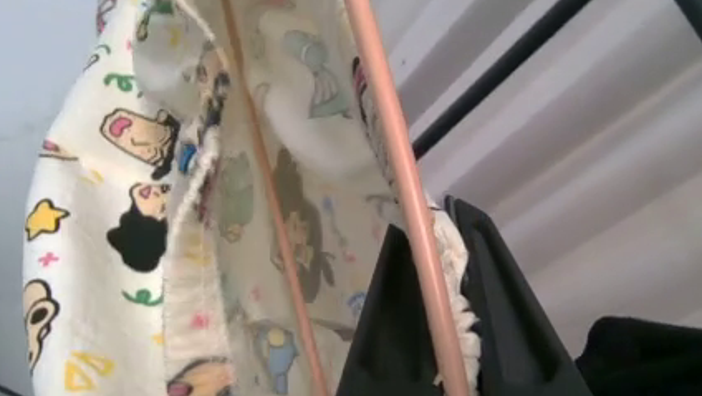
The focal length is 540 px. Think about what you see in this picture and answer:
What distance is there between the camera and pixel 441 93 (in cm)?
134.7

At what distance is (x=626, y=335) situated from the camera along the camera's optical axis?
611 millimetres

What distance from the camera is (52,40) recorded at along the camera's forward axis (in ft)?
4.59

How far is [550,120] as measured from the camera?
1.10 metres

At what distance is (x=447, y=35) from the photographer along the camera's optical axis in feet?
4.34

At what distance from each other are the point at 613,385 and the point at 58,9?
1.53 m

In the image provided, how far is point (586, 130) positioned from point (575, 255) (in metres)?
0.27

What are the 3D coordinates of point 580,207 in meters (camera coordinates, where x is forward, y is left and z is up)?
(1.113, -0.492, -0.020)

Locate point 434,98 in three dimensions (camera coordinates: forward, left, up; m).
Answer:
(1.389, -0.218, 0.256)

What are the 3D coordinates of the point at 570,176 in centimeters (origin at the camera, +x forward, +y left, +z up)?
(111.5, -46.9, 4.7)

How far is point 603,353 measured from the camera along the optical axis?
24.31 inches

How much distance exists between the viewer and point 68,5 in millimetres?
1473

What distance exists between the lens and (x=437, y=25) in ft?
4.46

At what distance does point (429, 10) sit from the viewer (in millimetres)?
1381
